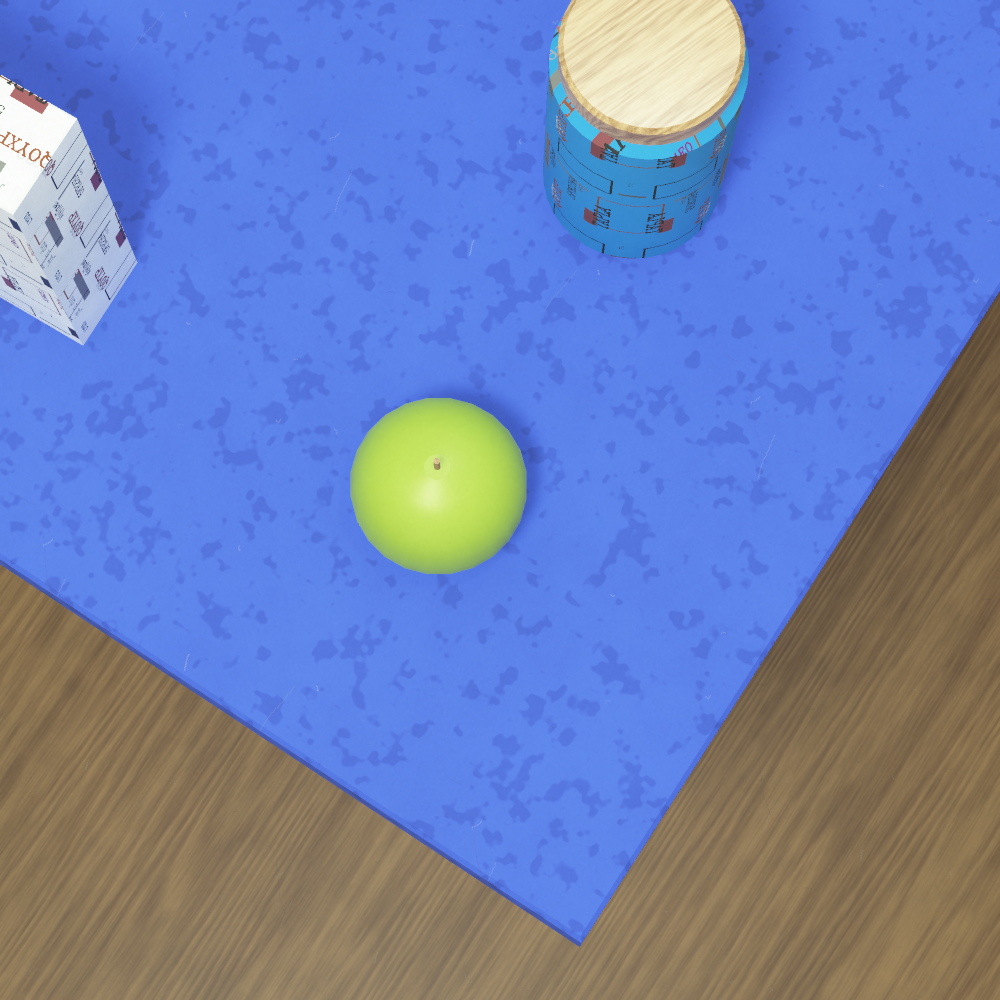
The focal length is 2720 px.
Measured from the camera, the jar near <641, 119> is thirty-nine inches away.
The 3D distance between the surface at <106, 157> and the jar near <641, 119> comes to ten inches.
Looking at the surface at <411, 841> and the surface at <106, 157>, what sits nearer the lens is the surface at <106, 157>.
From the surface at <686, 197> to the surface at <656, 133> it is three inches.
Measured from the camera, the surface at <192, 301> is forty-five inches away.
